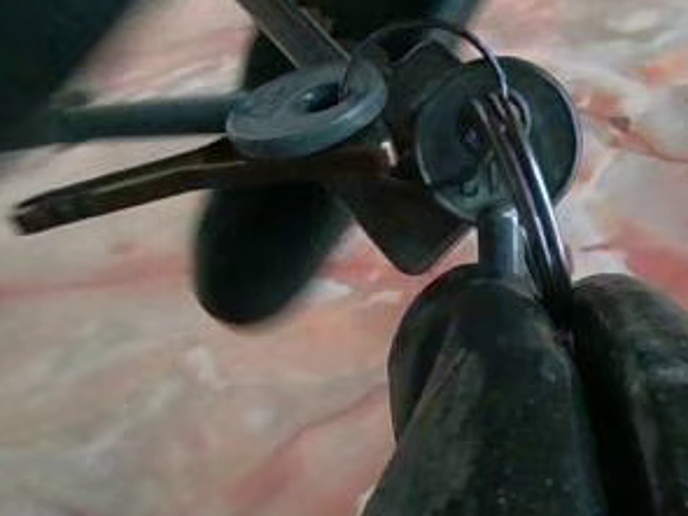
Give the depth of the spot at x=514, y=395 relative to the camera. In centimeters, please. Around 6.9 cm.
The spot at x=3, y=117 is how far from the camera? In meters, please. Around 0.092 m.
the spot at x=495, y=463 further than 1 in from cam Yes.
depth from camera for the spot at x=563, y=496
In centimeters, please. Around 6.1 cm.
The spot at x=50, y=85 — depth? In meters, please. Around 0.092 m.
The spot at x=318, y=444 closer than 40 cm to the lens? Yes.
